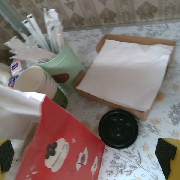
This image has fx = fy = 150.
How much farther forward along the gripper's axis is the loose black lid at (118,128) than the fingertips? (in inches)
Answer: I'd say 8.1 in.
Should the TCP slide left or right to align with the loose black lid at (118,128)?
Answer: The loose black lid at (118,128)? right.
